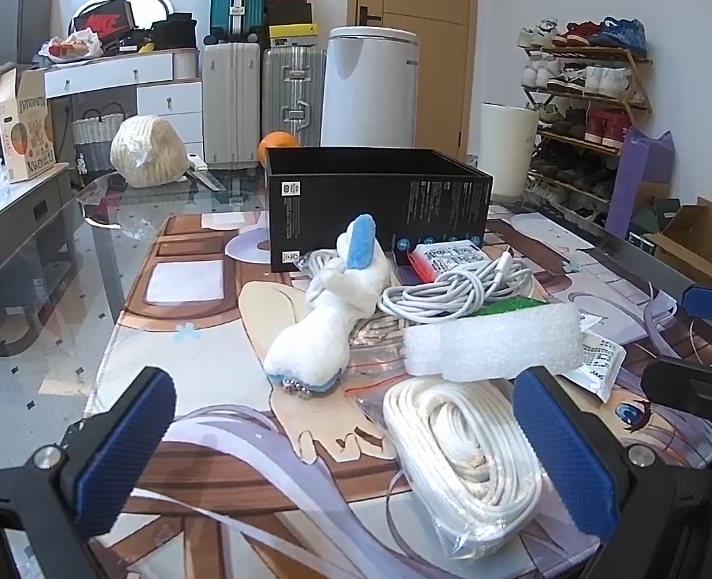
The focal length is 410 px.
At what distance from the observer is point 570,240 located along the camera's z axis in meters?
0.40

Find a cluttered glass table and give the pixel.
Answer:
(20, 342)

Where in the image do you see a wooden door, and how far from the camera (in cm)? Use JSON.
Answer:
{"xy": [414, 0], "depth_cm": 212.7}

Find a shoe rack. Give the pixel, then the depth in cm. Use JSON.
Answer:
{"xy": [588, 92], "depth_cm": 134.3}

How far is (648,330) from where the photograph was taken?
0.803 ft

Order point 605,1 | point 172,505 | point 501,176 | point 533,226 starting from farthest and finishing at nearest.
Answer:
point 605,1, point 501,176, point 533,226, point 172,505

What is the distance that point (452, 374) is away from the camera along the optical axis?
0.503 feet

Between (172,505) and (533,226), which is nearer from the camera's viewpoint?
(172,505)

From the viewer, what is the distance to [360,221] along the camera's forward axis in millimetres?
221

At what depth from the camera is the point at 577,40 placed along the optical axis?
129.1 cm

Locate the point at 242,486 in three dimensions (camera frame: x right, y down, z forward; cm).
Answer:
(-4.3, 7.8, 14.0)

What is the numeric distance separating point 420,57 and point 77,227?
2.60 metres

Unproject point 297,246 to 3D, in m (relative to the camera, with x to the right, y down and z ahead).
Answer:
(-0.043, -0.031, 0.291)

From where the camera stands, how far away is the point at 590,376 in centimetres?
18.6

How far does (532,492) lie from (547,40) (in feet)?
6.59

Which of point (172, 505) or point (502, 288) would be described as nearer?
point (172, 505)

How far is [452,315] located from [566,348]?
0.235 feet

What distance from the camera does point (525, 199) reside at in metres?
0.54

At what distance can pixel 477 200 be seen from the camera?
30.8 centimetres

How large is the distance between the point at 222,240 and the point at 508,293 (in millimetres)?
241
